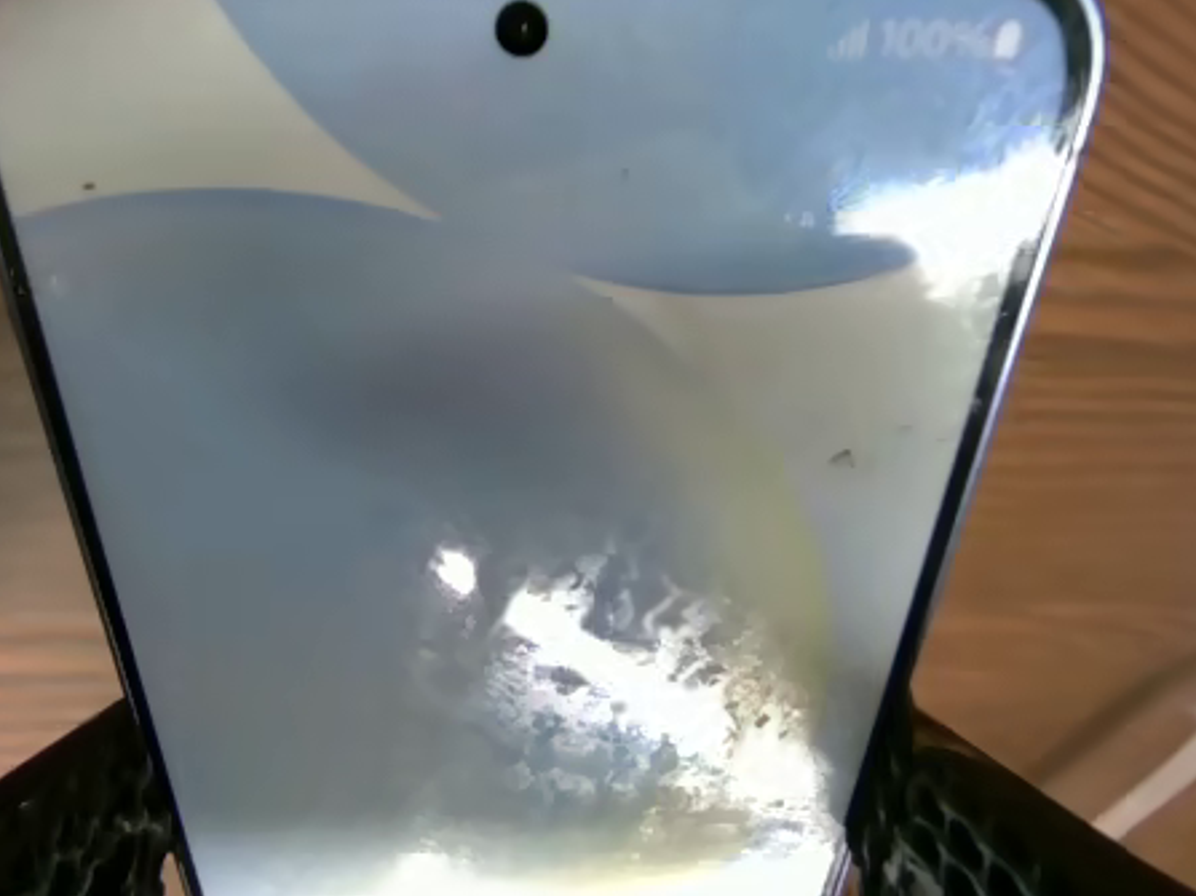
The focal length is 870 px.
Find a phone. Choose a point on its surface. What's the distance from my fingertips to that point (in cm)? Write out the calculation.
Where the fingertips would meet: pixel (520, 744), depth: about 9.5 cm
Phone: pixel (523, 252), depth: about 6.2 cm
Ahead = object depth - fingertip depth = 6.2 - 9.5 = -3.3 cm
Right of the fingertips: about 0.1 cm
Down from the fingertips: about -4.7 cm
Total distance = sqrt(ahead^2 + right^2 + down^2) = sqrt((-3.3)^2 + 0.1^2 + (-4.7)^2) = 5.7 cm
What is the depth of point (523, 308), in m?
0.06
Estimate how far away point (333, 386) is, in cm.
6.7
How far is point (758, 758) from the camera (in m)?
0.09
